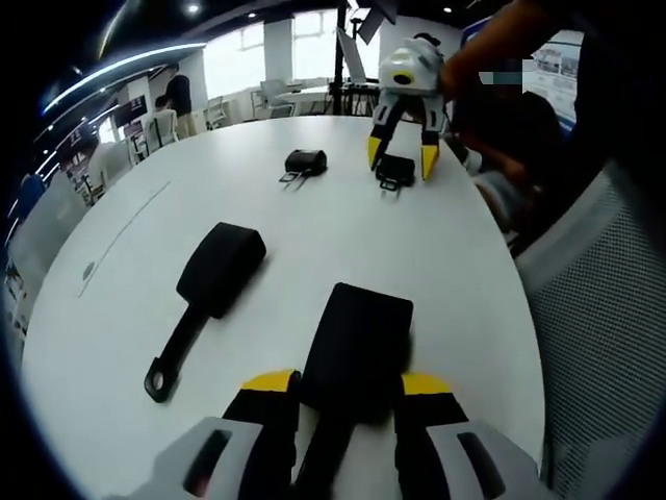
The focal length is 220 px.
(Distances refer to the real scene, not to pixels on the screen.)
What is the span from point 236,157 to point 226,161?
2.1cm

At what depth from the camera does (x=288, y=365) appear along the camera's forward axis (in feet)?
0.405

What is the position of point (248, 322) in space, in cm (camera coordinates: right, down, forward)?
(-6.6, 4.0, 14.1)

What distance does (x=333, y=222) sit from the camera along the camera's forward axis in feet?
0.686

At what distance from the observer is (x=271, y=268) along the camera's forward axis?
17.3 cm

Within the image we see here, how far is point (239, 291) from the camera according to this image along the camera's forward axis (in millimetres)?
157

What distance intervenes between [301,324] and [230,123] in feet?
16.465

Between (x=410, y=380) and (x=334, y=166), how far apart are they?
0.287 meters

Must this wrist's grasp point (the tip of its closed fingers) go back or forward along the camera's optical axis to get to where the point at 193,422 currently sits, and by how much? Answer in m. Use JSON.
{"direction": "back", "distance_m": 0.026}

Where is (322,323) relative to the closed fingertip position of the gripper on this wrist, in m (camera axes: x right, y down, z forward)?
(-0.014, -0.027, 0.001)

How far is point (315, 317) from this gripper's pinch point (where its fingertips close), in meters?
0.043

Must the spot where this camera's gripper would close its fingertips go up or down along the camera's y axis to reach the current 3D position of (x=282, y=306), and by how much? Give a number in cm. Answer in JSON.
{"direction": "up", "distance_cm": 2.9}

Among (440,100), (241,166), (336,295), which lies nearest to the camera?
(336,295)

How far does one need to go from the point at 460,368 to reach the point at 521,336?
0.069m

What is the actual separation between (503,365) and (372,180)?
246 millimetres

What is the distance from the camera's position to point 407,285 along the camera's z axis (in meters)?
0.162

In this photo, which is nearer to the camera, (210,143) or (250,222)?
(250,222)

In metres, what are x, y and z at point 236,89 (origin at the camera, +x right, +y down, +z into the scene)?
(-2.205, -3.673, 3.106)

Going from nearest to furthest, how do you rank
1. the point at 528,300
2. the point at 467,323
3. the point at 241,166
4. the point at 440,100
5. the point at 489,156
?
the point at 467,323 < the point at 528,300 < the point at 440,100 < the point at 241,166 < the point at 489,156

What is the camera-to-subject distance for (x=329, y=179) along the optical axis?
0.266 meters

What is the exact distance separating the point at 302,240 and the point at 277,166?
0.583ft

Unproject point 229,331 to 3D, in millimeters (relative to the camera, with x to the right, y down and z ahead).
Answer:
(-79, 47, 135)

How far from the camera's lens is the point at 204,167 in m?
0.333

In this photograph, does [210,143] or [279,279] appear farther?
[210,143]

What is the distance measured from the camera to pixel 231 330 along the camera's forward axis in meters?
0.136

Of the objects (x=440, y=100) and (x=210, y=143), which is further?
(x=210, y=143)

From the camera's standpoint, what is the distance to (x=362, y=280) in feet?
0.542
